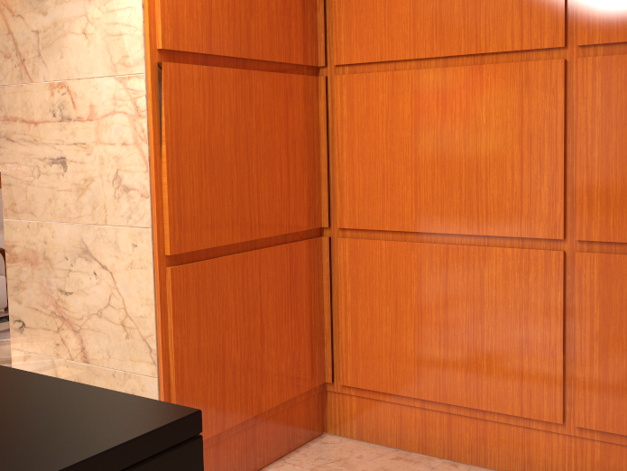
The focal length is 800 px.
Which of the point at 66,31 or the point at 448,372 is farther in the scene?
the point at 448,372

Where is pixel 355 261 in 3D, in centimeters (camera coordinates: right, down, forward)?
(21, 13, 394)

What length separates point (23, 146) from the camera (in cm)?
353

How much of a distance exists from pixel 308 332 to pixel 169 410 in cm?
283

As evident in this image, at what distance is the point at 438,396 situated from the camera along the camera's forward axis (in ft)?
12.3

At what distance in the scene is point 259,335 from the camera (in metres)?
3.65

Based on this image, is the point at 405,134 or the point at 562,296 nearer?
the point at 562,296

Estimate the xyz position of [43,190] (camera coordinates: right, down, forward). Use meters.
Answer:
(-1.16, -0.19, 3.48)

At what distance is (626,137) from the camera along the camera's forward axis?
10.3ft

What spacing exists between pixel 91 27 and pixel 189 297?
3.77ft

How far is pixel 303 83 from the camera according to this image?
384 cm

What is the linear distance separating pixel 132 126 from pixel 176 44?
1.20ft

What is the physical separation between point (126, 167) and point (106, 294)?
1.79ft

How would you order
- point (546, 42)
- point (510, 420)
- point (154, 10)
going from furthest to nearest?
point (510, 420), point (546, 42), point (154, 10)

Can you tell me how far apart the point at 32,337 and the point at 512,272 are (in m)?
2.16

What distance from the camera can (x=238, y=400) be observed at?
140 inches

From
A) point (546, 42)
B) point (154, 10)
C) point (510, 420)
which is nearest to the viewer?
point (154, 10)

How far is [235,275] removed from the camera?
349 cm

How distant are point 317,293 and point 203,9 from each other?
4.97 ft

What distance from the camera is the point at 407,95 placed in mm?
3676

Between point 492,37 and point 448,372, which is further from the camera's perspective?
point 448,372

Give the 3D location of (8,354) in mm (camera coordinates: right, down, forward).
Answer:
(-2246, 873, 5986)

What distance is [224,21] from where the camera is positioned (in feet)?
11.0
